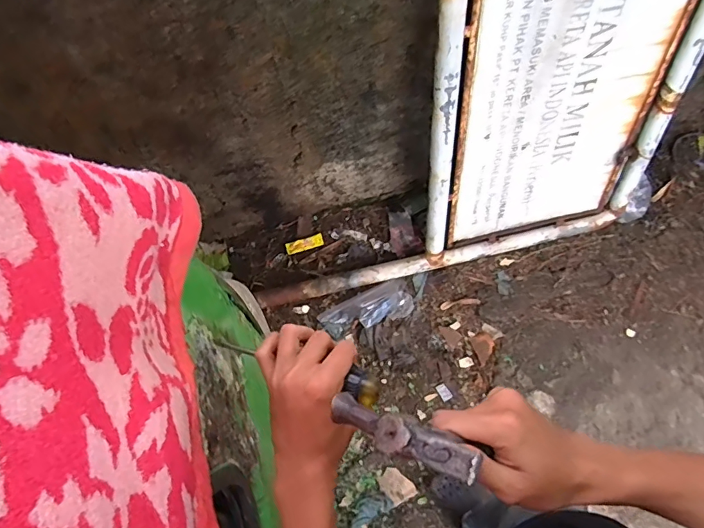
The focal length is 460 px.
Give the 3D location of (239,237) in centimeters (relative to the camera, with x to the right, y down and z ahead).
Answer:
(-37.5, -8.7, 152.3)

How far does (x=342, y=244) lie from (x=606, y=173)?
32.21 inches

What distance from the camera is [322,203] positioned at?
1470 mm

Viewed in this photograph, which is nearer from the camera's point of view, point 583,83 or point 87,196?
point 87,196

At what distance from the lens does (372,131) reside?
1.26 meters

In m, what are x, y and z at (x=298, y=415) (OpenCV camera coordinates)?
(-0.043, 0.121, 0.365)

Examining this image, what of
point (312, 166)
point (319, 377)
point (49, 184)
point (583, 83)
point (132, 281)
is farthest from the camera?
point (312, 166)

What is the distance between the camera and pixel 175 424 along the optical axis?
1.013 feet

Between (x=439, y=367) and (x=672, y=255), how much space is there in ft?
2.73

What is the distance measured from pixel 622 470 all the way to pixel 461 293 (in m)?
1.13

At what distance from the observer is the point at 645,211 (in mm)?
1526

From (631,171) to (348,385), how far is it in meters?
1.31

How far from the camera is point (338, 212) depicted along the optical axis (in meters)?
1.53

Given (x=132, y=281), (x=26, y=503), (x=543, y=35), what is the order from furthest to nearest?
(x=543, y=35) → (x=132, y=281) → (x=26, y=503)

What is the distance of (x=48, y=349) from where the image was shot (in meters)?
0.24

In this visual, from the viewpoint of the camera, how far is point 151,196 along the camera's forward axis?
35.3 centimetres

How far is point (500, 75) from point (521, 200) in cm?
43.6

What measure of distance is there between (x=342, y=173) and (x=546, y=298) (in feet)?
2.45

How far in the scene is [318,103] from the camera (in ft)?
3.70

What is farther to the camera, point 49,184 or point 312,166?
point 312,166

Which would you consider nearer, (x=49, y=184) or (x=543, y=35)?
(x=49, y=184)

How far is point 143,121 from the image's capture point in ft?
3.46

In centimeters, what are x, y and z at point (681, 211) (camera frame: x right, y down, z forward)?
(109.4, -17.4, 151.8)
